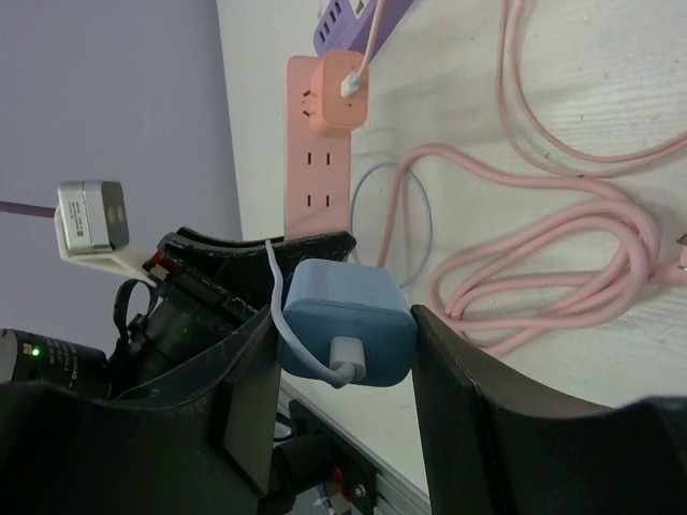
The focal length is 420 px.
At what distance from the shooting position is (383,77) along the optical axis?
1.172 ft

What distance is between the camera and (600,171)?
0.741 feet

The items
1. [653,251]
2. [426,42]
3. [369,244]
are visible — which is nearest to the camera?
[653,251]

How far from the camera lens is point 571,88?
0.231 m

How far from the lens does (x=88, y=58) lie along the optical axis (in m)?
0.586

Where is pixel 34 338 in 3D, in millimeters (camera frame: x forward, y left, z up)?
(229, 174, -41)

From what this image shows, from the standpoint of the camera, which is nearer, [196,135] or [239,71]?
[239,71]

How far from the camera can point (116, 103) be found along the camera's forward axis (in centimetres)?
61.1

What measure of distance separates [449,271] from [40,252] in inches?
22.42

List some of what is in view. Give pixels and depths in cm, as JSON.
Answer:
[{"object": "blue charger", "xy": [346, 322], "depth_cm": 12.7}]

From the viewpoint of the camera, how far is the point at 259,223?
64.0 cm

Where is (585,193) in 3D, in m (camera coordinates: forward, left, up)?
(0.233, -0.130, 0.039)

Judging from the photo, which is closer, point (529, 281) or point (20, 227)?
point (529, 281)

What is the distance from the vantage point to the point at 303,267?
0.500 feet

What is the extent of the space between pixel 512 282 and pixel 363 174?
0.185 meters

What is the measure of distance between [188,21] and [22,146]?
30.4 cm

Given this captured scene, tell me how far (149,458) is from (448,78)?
1.011 ft

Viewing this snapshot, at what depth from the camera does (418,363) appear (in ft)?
0.425
